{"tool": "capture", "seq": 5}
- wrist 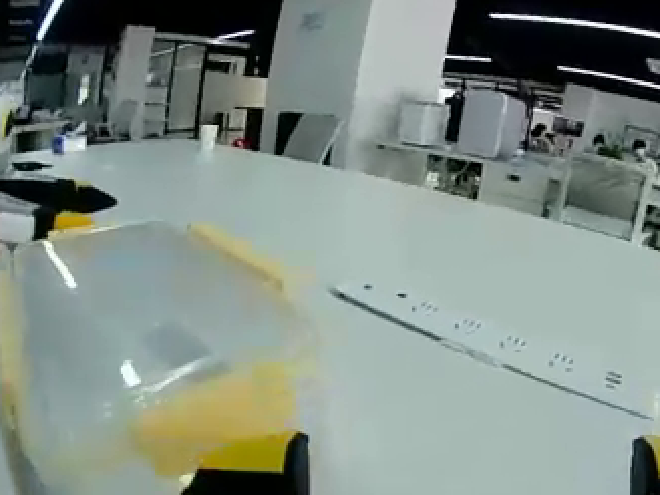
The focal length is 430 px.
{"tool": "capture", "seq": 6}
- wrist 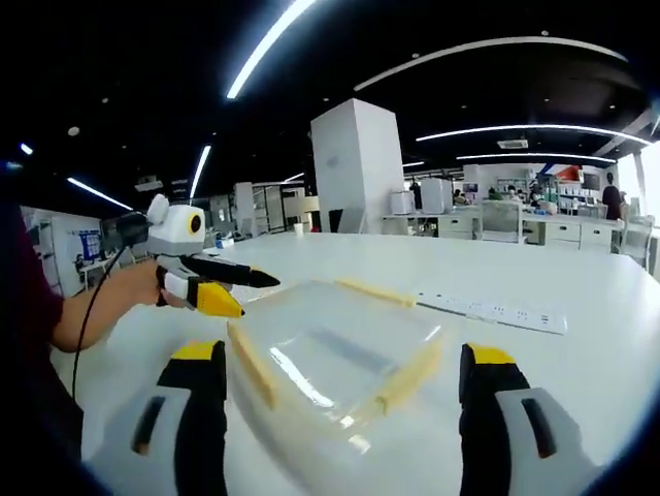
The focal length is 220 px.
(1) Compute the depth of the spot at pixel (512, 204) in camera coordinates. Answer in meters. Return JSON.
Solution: {"result_m": 1.48}
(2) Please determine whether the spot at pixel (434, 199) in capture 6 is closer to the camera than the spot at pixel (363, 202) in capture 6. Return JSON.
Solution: {"result": true}
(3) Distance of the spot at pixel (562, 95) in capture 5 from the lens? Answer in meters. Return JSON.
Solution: {"result_m": 5.19}
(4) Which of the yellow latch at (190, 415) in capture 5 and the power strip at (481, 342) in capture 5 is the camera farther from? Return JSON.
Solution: {"result": "power strip"}
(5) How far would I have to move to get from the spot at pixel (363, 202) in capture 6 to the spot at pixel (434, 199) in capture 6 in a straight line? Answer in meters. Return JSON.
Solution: {"result_m": 0.99}
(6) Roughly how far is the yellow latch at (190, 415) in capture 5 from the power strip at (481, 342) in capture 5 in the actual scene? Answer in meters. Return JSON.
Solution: {"result_m": 0.25}
